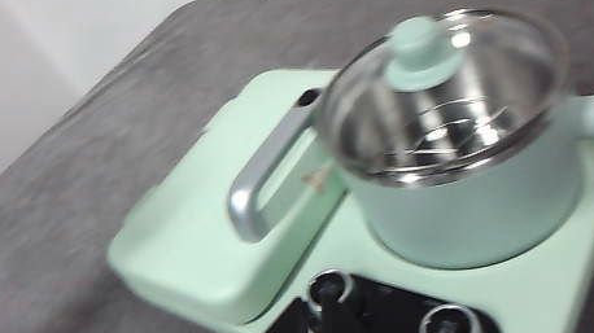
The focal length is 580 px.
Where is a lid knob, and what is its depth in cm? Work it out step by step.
Location: (426, 60)
Edges: (385, 79), (442, 36)
Apparent size = √((442 - 385)² + (79 - 36)²) = 71 px
Physical size ≈ 4.3 cm
Depth = focal length × physical size / apparent size = 580 × 4.3 / 71 = 35.1 cm
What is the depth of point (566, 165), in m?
0.351
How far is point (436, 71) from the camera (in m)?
0.346
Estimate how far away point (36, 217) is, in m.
0.759
